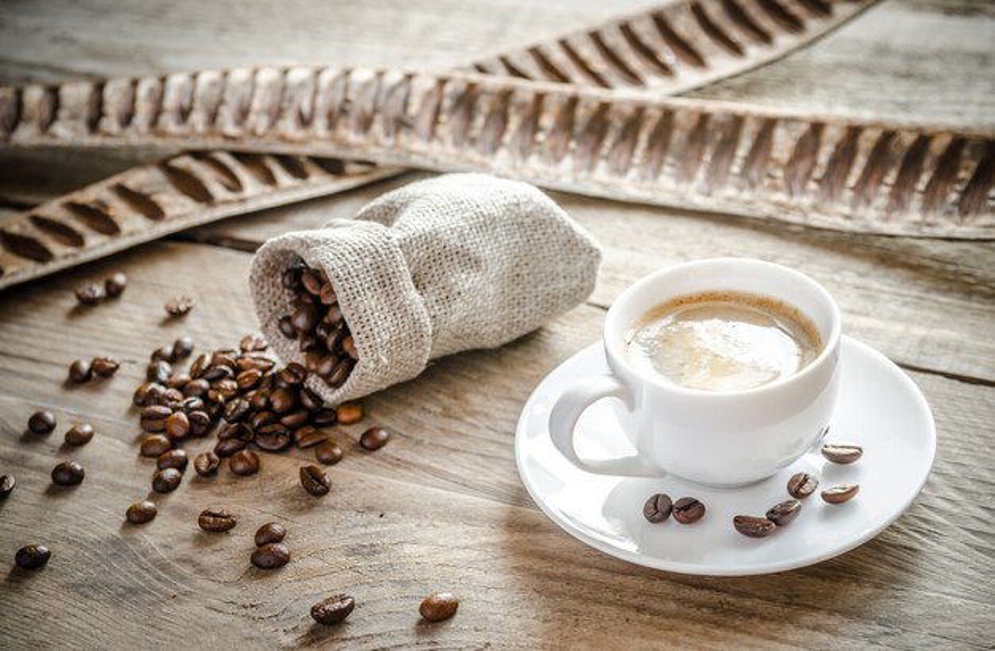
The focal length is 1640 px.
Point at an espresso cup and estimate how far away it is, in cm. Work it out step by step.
Pixel: (709, 415)
Edges: (553, 443), (840, 338)
Apparent size = sqrt((840 - 553)**2 + (443 - 338)**2) = 306 px
True size ~ 8.8 cm
Distance from the camera = focal length * true size / apparent size = 1640 * 8.8 / 306 = 47.2 cm
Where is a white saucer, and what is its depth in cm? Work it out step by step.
Pixel: (716, 537)
Edges: (531, 493), (932, 464)
Apparent size = sqrt((932 - 531)**2 + (493 - 464)**2) = 402 px
True size ~ 11.9 cm
Distance from the camera = focal length * true size / apparent size = 1640 * 11.9 / 402 = 48.5 cm
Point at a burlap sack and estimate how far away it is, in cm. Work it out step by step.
Pixel: (433, 273)
Edges: (258, 312), (592, 238)
Apparent size = sqrt((592 - 258)**2 + (312 - 238)**2) = 342 px
True size ~ 11.6 cm
Distance from the camera = focal length * true size / apparent size = 1640 * 11.6 / 342 = 55.6 cm
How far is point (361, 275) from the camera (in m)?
0.531
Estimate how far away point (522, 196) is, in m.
0.569
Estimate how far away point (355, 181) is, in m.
0.672
